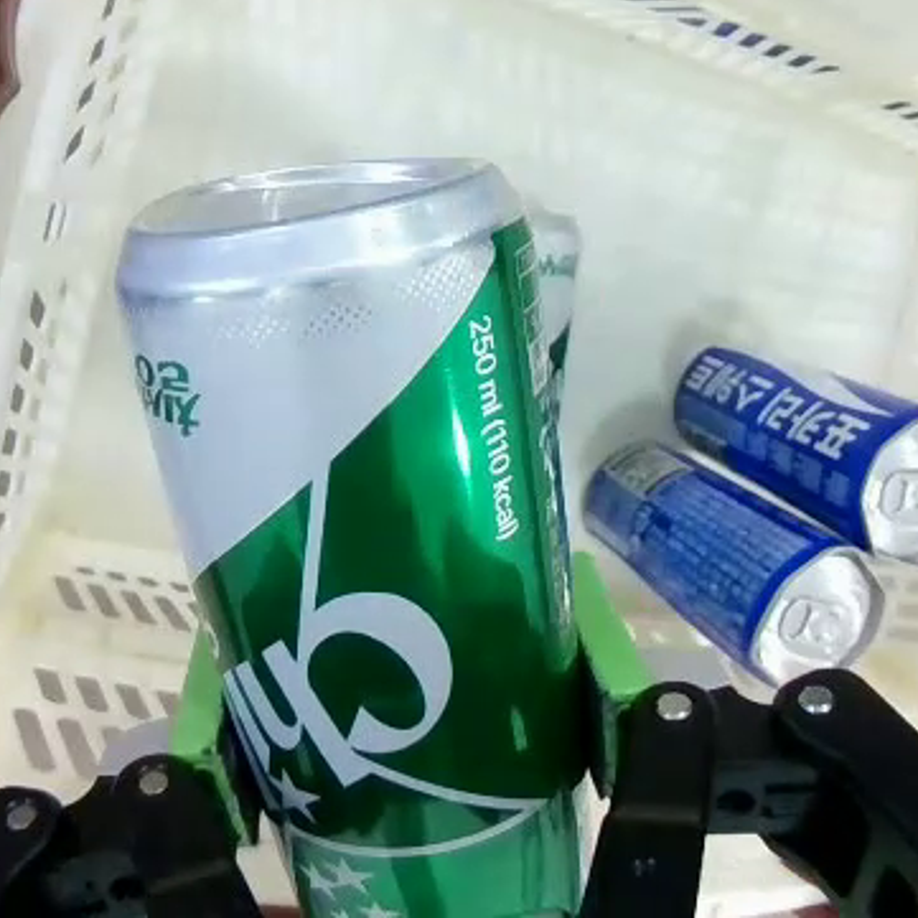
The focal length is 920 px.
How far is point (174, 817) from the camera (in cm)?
9.5
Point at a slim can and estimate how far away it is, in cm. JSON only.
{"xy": [372, 588], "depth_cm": 9.8}
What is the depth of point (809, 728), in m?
0.094
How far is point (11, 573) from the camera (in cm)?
27.5
